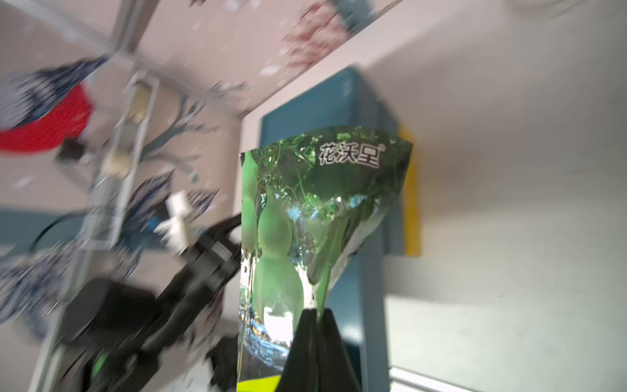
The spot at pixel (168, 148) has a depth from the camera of 72.9 cm.
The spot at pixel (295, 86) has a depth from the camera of 71.2 cm.
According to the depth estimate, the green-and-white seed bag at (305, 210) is 10.1 cm from the camera.
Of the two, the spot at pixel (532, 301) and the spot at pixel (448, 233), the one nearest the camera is the spot at pixel (532, 301).
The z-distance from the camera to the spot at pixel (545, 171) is 29.9 cm.
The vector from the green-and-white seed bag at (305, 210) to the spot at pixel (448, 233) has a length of 34.1 cm.
